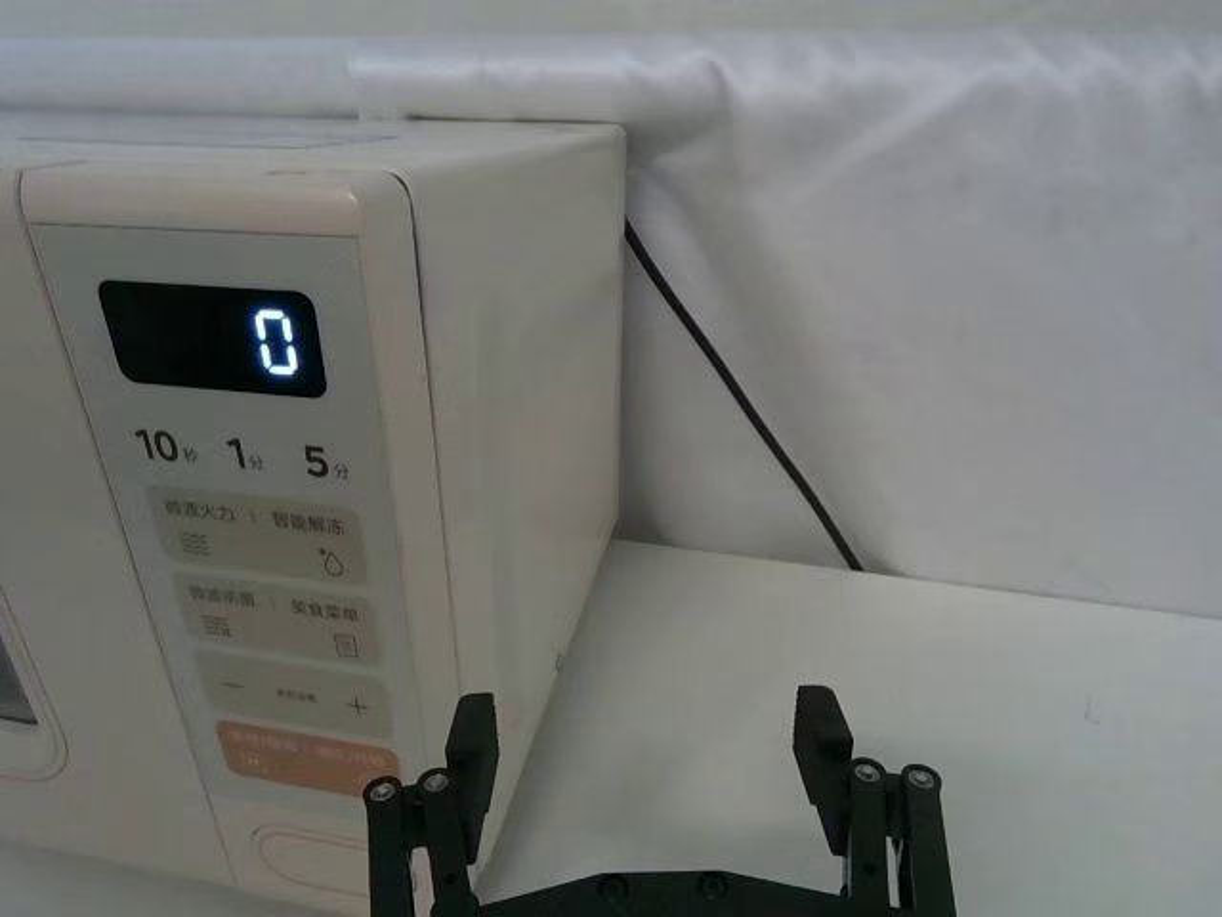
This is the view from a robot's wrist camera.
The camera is 27.0 cm above the work surface.
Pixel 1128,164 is 24.8 cm above the work surface.
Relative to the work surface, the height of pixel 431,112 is 26.5 cm.
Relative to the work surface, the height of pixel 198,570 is 15.8 cm.
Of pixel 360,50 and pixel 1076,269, pixel 360,50 is higher.
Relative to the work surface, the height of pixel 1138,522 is 6.1 cm.
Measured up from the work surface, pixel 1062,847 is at 0.0 cm.
